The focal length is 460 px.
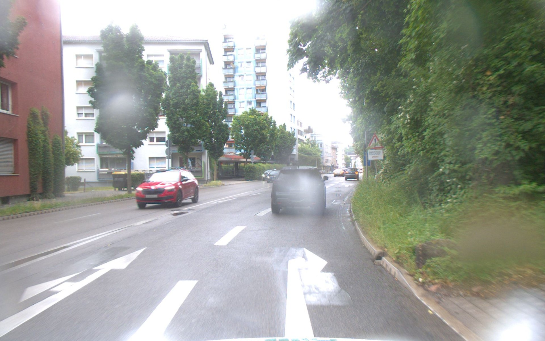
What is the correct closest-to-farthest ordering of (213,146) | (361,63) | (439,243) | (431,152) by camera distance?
1. (439,243)
2. (431,152)
3. (361,63)
4. (213,146)

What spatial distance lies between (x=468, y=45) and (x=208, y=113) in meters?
36.0

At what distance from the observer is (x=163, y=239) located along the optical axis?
9893 mm

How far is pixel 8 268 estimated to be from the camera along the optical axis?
7.18 meters

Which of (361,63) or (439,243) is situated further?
(361,63)

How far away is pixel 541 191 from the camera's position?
24.7ft

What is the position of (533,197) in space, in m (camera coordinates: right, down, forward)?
(3.98, 0.43, 7.10)

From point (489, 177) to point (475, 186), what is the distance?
401 mm

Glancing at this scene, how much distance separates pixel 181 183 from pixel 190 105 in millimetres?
21579

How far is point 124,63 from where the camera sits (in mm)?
28255

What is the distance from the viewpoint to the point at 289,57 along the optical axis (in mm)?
13550

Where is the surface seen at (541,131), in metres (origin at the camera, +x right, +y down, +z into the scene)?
(4.09, -0.53, 7.08)

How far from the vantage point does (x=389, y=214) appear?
10.1m

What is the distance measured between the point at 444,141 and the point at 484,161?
2.35 ft

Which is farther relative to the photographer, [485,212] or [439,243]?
[485,212]

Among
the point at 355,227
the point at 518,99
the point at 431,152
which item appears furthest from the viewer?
the point at 355,227

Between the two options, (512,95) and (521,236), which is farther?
(512,95)

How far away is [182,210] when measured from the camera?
16912 millimetres

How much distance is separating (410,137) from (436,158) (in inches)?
27.1

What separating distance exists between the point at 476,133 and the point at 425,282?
112 inches

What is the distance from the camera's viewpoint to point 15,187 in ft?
72.4

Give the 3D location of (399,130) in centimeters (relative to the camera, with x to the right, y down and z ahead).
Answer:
(285, -83, 1068)

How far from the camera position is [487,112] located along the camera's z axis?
23.3 ft
